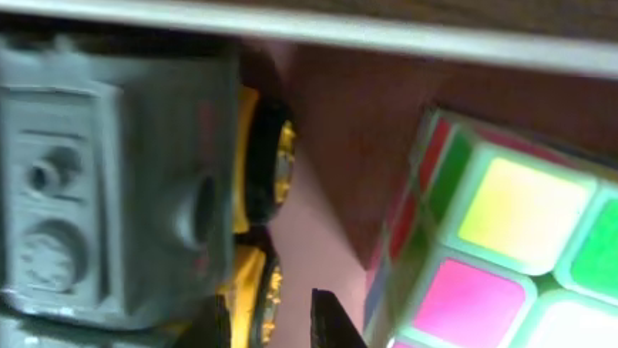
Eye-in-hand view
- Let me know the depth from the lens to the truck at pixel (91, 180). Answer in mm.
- 73 mm
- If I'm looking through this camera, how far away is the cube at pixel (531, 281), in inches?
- 3.2 in
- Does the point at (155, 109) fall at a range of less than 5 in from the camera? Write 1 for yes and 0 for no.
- 1
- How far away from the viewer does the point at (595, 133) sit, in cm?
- 12.9 cm
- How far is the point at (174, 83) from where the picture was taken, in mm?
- 77 mm
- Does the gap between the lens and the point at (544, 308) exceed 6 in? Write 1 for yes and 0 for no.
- 0
